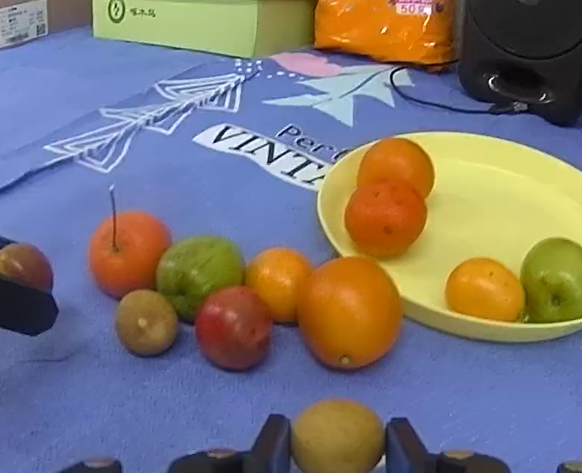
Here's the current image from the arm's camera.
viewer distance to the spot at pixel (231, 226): 12 inches
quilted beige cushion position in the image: Not in this picture
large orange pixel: (348, 311)
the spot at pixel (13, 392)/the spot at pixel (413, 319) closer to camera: The spot at pixel (13, 392)
